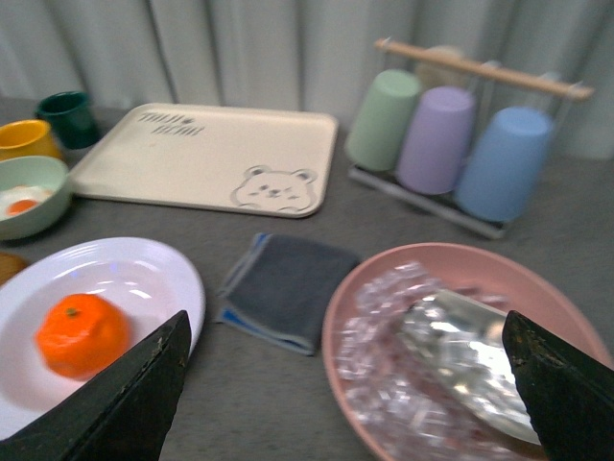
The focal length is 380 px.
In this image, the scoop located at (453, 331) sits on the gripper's right.
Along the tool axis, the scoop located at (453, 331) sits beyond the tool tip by 14.3 cm.
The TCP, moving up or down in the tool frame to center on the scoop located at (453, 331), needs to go 14.3 cm down.
